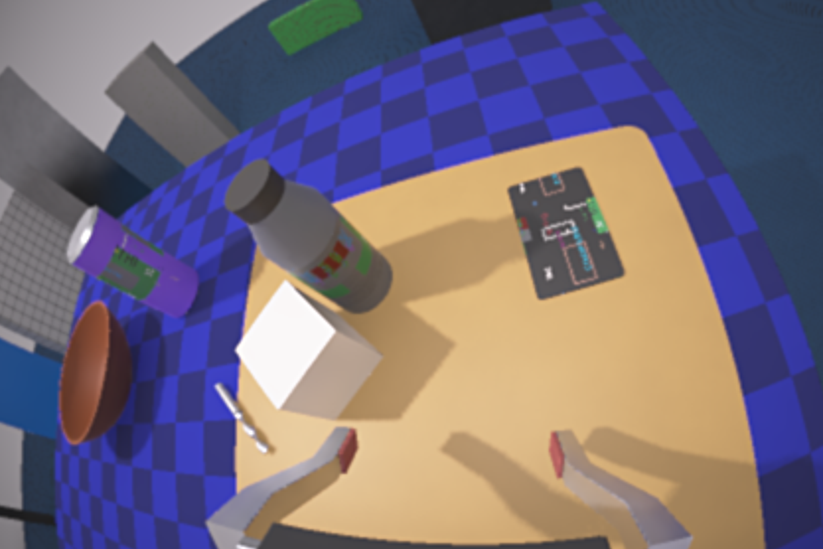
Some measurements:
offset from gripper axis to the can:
Left 10.9 inches, up 3.0 inches.
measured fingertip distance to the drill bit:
6.8 inches.
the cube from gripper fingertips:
3.4 inches.
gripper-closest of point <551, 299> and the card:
Point <551, 299>.
